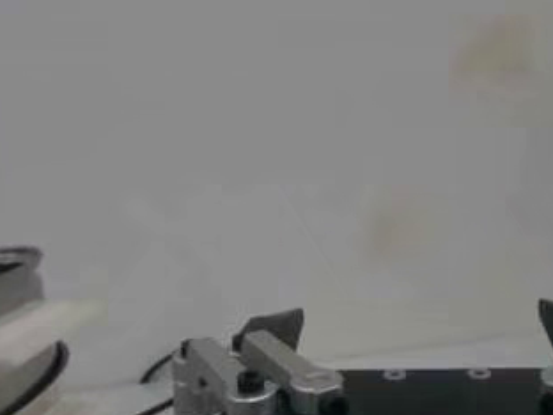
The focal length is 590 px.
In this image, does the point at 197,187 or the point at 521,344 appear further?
the point at 197,187

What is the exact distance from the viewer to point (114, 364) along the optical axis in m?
0.77

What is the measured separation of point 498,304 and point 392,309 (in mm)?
122

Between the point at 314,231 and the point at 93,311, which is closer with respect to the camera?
the point at 93,311

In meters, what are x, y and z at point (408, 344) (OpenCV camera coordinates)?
(0.153, 0.160, 0.670)

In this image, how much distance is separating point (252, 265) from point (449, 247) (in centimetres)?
22.7

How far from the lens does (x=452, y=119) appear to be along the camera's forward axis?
2.017 ft

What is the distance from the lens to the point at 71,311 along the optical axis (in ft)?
1.24

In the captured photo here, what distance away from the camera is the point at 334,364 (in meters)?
0.68

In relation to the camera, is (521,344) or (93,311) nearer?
(93,311)

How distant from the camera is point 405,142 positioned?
2.072ft

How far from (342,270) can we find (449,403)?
529 millimetres

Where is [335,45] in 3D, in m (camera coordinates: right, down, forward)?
(0.065, -0.176, 0.630)

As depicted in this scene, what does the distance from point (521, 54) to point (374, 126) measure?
0.18 metres

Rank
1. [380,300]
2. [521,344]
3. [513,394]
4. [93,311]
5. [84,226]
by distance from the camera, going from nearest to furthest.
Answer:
[513,394], [93,311], [521,344], [380,300], [84,226]

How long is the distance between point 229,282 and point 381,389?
559 millimetres

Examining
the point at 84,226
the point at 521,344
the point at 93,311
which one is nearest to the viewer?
the point at 93,311

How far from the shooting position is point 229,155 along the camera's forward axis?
68.1 cm

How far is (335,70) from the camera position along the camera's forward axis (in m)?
0.64

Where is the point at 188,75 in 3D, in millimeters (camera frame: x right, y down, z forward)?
(-94, -147, 675)

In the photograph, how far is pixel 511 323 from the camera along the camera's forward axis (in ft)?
2.10

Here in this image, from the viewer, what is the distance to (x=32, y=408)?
1.223 feet

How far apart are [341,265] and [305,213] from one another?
0.07m
